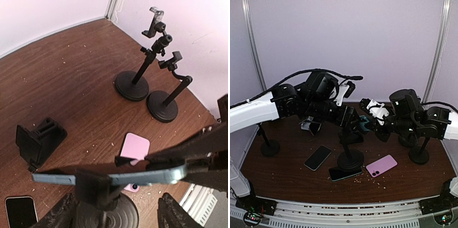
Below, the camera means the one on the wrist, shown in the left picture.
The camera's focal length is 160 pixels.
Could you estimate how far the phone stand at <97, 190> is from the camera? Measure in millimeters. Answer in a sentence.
Looking through the camera, the phone stand at <97, 190> is about 99 millimeters away.
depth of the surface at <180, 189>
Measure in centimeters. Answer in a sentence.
Measured from the camera, the surface at <180, 189> is 38.9 centimeters away.
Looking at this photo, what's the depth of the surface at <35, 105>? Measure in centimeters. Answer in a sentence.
From the lens, the surface at <35, 105> is about 39.3 centimeters away.
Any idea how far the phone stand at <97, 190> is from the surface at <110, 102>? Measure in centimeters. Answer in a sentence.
The vector from the phone stand at <97, 190> to the surface at <110, 102> has a length of 36.6 centimeters.
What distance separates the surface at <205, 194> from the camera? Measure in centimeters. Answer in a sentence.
In camera coordinates, the surface at <205, 194> has a depth of 39.6 centimeters.
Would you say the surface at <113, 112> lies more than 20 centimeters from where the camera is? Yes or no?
yes
